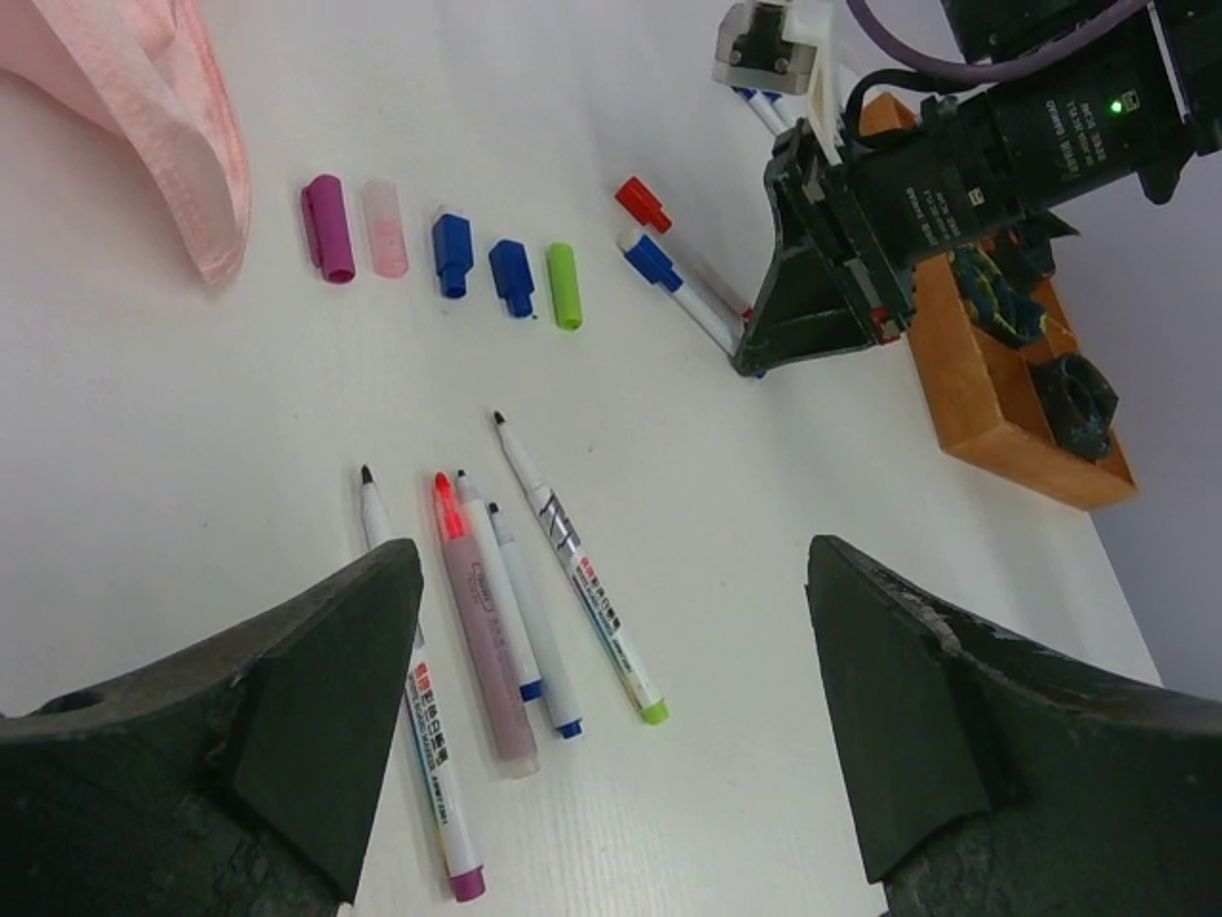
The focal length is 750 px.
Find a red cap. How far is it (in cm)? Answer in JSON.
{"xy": [634, 195], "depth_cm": 40.8}
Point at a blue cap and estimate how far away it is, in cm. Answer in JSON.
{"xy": [510, 268], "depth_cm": 32.2}
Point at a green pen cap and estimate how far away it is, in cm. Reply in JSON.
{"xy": [562, 266], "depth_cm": 34.6}
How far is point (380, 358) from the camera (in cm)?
27.4
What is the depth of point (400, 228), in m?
0.297
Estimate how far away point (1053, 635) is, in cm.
55.1
